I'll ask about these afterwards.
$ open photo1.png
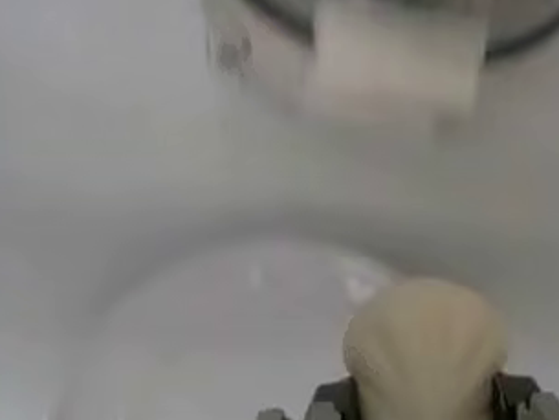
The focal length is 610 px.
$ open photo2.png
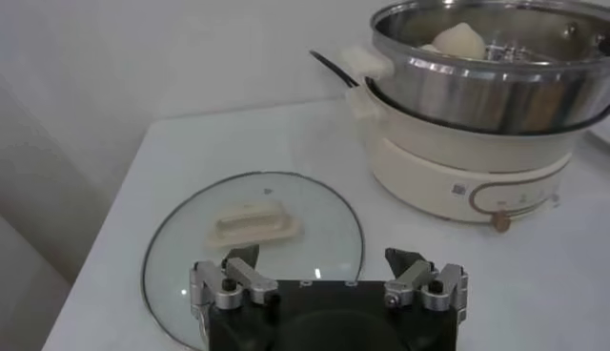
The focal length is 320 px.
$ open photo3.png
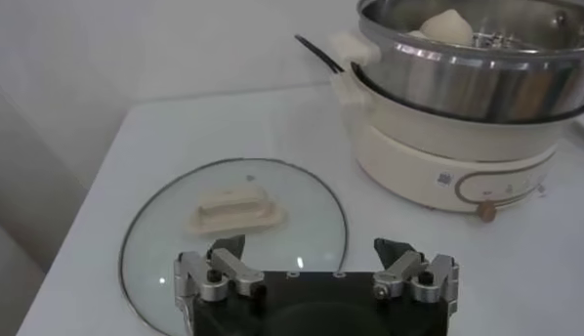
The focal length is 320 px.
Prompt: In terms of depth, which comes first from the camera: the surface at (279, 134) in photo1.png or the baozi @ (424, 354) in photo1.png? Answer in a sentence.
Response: Of the two, the surface at (279, 134) in photo1.png and the baozi @ (424, 354) in photo1.png, the one nearest the camera is the baozi @ (424, 354) in photo1.png.

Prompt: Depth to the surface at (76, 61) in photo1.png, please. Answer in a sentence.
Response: The camera is separated from the surface at (76, 61) in photo1.png by 50 cm.

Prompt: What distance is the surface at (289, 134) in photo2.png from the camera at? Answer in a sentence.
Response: The surface at (289, 134) in photo2.png is at a depth of 60 cm.

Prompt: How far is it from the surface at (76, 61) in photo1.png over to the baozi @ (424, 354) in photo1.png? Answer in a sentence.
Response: A straight line from the surface at (76, 61) in photo1.png to the baozi @ (424, 354) in photo1.png would be 39 cm long.

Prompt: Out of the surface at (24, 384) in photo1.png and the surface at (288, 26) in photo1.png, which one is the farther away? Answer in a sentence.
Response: Of the pair the surface at (24, 384) in photo1.png and the surface at (288, 26) in photo1.png, the one farther out is the surface at (24, 384) in photo1.png.

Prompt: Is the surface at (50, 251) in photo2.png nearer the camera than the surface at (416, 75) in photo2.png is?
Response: no

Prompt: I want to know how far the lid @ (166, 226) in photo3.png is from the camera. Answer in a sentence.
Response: Measured from the camera, the lid @ (166, 226) in photo3.png is 41 cm away.

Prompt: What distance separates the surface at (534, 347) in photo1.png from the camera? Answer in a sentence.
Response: The depth at the surface at (534, 347) in photo1.png is 47 cm.

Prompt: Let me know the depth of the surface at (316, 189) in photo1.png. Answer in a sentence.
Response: The depth of the surface at (316, 189) in photo1.png is 49 cm.

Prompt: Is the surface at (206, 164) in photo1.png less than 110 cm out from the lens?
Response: yes

